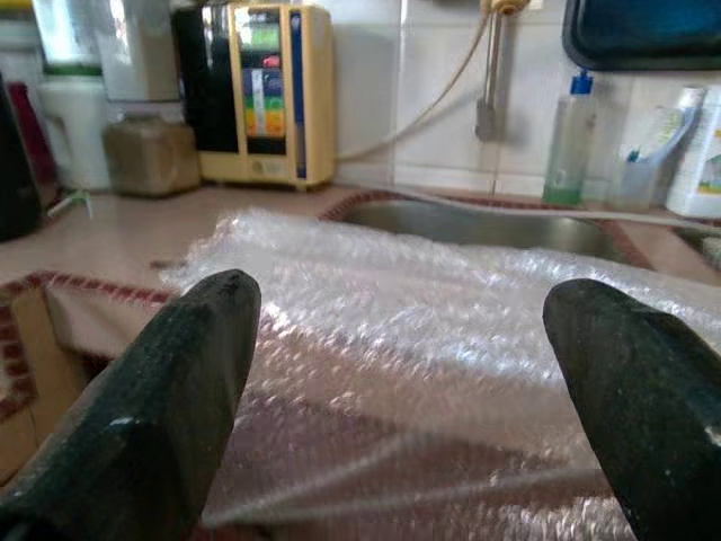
Tell me the distance from the viewpoint to the spot at <318, 62>. (in centimetres) Round it. Use a full sentence.
The spot at <318, 62> lies at roughly 72cm from the camera.

Which one is closer up, the spot at <90, 126> or the spot at <215, 310>? Use a full sentence.
Of the spot at <215, 310> and the spot at <90, 126>, the one nearer the lens is the spot at <215, 310>.

How far is the spot at <135, 56> away from the spot at <215, 310>? (in centimetres) Round it. Use a full sentence.
The vector from the spot at <135, 56> to the spot at <215, 310> has a length of 75cm.

Please tell me the depth of the spot at <161, 171> as seen from the camera. (in centimetres) Round it. Use a full sentence.
The camera is separated from the spot at <161, 171> by 72cm.

distance camera the spot at <135, 56>
(in centimetres) Round it. Use a full sentence.
The spot at <135, 56> sits 68cm from the camera.

